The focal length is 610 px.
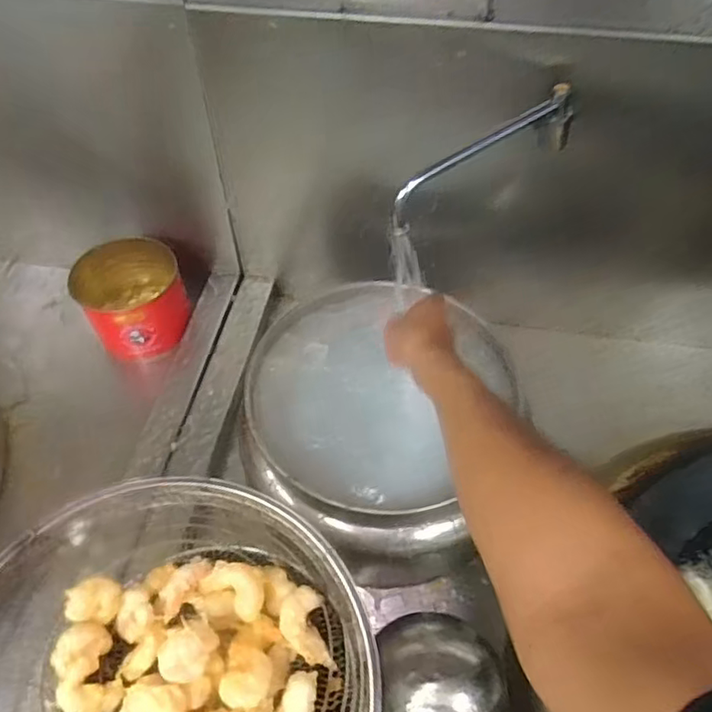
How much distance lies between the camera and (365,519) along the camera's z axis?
2.072 feet

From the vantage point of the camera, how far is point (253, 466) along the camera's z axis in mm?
732

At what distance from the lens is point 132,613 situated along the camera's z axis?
0.50m

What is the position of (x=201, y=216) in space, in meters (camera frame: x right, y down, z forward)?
(-0.254, -0.229, 1.002)

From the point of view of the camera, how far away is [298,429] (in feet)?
2.38

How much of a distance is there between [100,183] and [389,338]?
669 millimetres

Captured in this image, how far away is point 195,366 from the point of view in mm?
903

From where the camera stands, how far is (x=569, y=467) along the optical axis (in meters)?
0.37

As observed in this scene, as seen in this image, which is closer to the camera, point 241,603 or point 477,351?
point 241,603

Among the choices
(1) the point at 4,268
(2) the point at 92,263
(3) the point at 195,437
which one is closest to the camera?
(3) the point at 195,437

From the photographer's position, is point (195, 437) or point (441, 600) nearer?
point (441, 600)

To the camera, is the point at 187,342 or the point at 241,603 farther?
the point at 187,342

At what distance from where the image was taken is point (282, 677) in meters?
0.50

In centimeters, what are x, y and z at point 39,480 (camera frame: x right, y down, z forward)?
(-41.3, 16.3, 79.6)

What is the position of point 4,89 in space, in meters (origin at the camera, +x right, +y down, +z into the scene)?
(-0.565, -0.428, 0.981)

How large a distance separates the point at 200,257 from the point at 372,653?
675 mm

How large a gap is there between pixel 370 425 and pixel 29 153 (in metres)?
0.76

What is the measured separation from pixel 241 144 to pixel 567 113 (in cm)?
45.1

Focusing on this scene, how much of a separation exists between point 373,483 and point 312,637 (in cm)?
19.8

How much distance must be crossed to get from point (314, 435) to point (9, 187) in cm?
73.8

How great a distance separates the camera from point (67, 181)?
1.03 metres

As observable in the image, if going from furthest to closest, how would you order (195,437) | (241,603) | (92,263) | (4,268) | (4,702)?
(4,268), (92,263), (195,437), (4,702), (241,603)

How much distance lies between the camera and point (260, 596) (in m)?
0.51
